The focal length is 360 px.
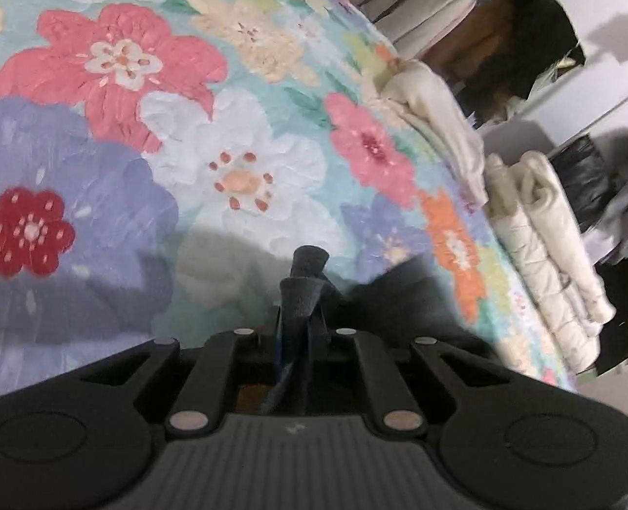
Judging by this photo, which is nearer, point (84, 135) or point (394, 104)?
point (84, 135)

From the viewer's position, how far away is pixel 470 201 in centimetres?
58.7

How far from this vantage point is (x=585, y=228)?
47.75 inches

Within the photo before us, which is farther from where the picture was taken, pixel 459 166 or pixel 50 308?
pixel 459 166

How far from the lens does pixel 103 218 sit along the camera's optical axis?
158mm

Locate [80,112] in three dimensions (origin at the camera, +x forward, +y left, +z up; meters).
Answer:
(0.166, 0.133, 0.080)

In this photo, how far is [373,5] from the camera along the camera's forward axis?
1.093 m

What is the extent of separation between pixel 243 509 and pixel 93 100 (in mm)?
219

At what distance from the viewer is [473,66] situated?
40.22 inches

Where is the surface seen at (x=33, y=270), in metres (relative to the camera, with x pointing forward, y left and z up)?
(0.124, 0.121, -0.009)

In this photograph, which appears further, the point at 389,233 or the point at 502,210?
the point at 502,210

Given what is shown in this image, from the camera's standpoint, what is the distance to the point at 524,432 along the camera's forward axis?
56 millimetres

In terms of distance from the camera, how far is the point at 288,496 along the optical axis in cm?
4.7

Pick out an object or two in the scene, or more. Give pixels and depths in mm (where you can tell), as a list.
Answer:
- cream garment (436, 124): 554 mm
- dark grey garment (411, 300)
- floral bedspread (94, 148): 166 mm

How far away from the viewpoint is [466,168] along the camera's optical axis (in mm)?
587

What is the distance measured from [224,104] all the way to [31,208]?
0.166 metres

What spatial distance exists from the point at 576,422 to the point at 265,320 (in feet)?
0.552

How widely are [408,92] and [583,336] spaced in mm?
673
